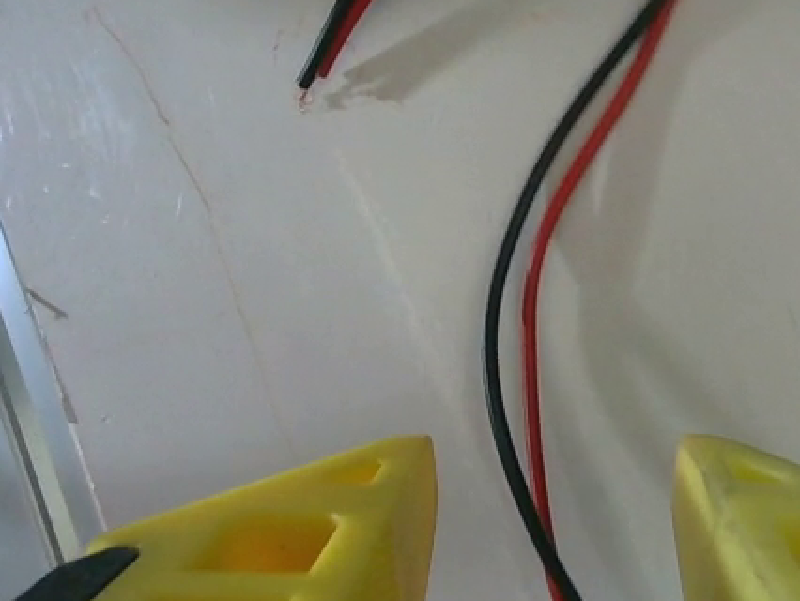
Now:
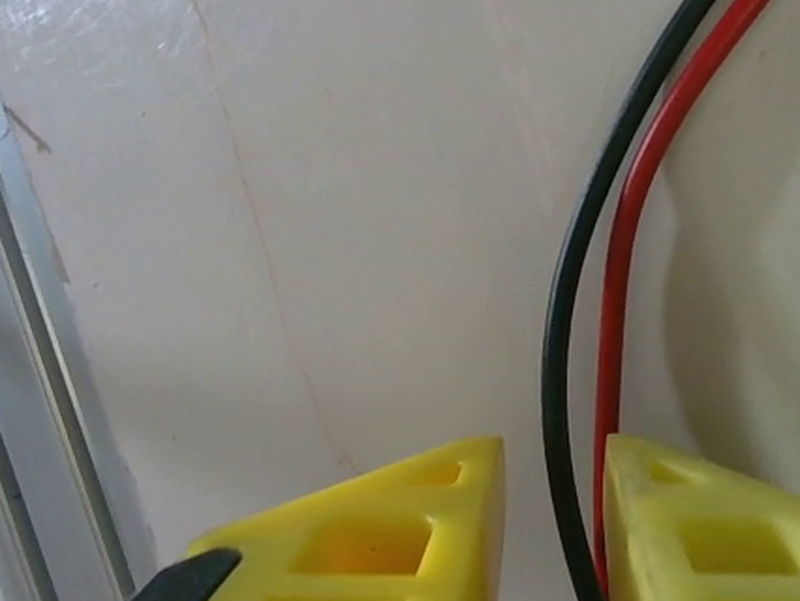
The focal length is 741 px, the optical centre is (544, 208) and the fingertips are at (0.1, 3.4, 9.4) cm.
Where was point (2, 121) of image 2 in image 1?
[22, 302]
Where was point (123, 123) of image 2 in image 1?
[135, 283]
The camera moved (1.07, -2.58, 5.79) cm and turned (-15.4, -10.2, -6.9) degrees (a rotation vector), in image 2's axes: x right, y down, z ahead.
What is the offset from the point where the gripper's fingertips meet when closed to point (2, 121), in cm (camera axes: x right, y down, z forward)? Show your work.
Match in image 1: (22, 302)
Lens distortion: small
With the camera's turn undone = (22, 302) rotated by (15.4, 10.2, 6.9) degrees = (199, 51)
Parallax in x = 199 − 2 = 197 px
Pixels from centre = 199 − 544 = -345 px
Depth = (focal length × move right − pixels from centre × move ahead) ÷ parallax = (741 × 1.07 − (-345) × 5.79) ÷ 197 = (792.87 − (-1997.55)) ÷ 197 = 2790.42 ÷ 197 = 14.2 cm
Right of the camera = (x − centre x) × depth ÷ focal length = (2 − 544) × 14.2 ÷ 741 = -10.4 cm
Down from the camera = (y − centre y) × depth ÷ focal length = (121 − 208) × 14.2 ÷ 741 = -1.7 cm
Offset = (right, down, depth) − fingertips = (-10.4, -1.7, 14.2) − (0.1, 3.4, 9.4) = (-10.5, -5.1, 4.8) cm
If I closed now, would that point be between the fingertips? no
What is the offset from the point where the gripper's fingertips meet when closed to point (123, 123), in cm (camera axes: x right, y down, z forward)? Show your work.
Match in image 1: (135, 283)
Lens distortion: small
With the camera's turn undone = (135, 283) rotated by (15.4, 10.2, 6.9) degrees = (294, 45)
Parallax in x = 294 − 123 = 171 px
Pixels from centre = 294 − 544 = -250 px
Depth = (focal length × move right − pixels from centre × move ahead) ÷ parallax = (741 × 1.07 − (-250) × 5.79) ÷ 171 = (792.87 − (-1447.5)) ÷ 171 = 2240.37 ÷ 171 = 13.1 cm
Right of the camera = (x − centre x) × depth ÷ focal length = (123 − 544) × 13.1 ÷ 741 = -7.4 cm
Down from the camera = (y − centre y) × depth ÷ focal length = (123 − 208) × 13.1 ÷ 741 = -1.5 cm
Offset = (right, down, depth) − fingertips = (-7.4, -1.5, 13.1) − (0.1, 3.4, 9.4) = (-7.5, -4.9, 3.7) cm
If I closed now, would that point be between the fingertips? no
